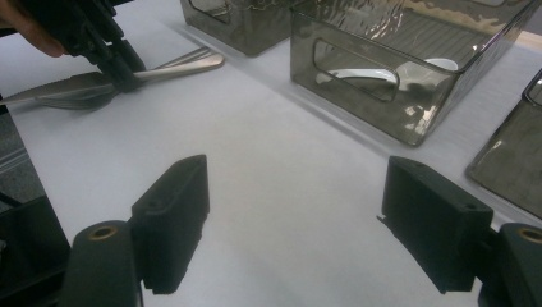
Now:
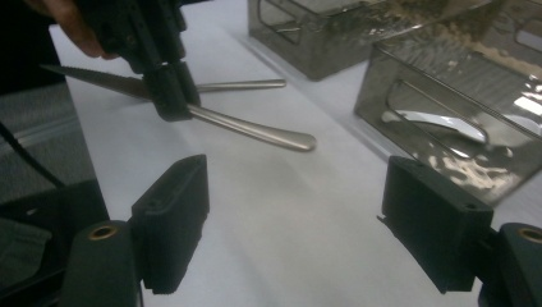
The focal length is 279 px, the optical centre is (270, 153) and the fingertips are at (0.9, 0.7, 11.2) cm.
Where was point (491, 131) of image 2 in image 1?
[412, 76]
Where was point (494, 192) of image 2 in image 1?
[420, 130]
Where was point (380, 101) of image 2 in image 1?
[310, 64]
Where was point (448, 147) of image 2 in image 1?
[379, 98]
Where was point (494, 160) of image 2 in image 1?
[419, 102]
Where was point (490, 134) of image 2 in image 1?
[411, 80]
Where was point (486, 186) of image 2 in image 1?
[413, 125]
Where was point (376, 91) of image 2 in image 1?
[305, 55]
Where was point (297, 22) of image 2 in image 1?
[226, 3]
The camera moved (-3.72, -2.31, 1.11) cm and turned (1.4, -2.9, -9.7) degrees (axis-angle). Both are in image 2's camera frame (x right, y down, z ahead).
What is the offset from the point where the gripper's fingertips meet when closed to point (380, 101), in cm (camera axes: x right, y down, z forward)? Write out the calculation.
In image 1: (310, 64)
Lens distortion: small
Corrected for the turn = (310, 64) rotated by (-1.4, 2.9, 9.7) degrees = (338, 80)
Parallax in x = 338 - 380 = -42 px
Pixels from centre = 338 - 270 = 68 px
Depth = (focal length · move right - pixels from centre · move ahead) / parallax = (279 · (-3.72) - 68 · 1.11) / (-42) = (-1037.88 - 75.48) / (-42) = -1113.36 / (-42) = 26.5 cm
Right of the camera = (x - centre x) · depth / focal length = (380 - 270) · 26.5 / 279 = 10.4 cm
Down from the camera = (y - centre y) · depth / focal length = (101 - 153) · 26.5 / 279 = -4.9 cm
Offset = (right, down, depth) - fingertips = (10.4, -4.9, 26.5) - (0.9, 0.7, 11.2) = (9.5, -5.6, 15.3) cm
Between the fingers? no
